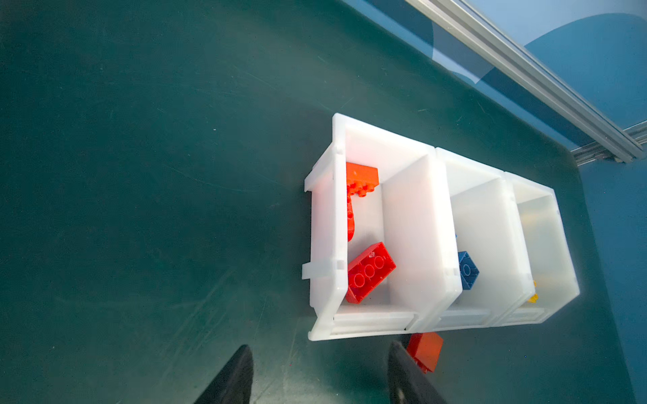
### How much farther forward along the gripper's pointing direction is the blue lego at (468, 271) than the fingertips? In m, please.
0.152 m

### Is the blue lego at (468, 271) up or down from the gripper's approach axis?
Down

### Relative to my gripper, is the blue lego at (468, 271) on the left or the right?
Right

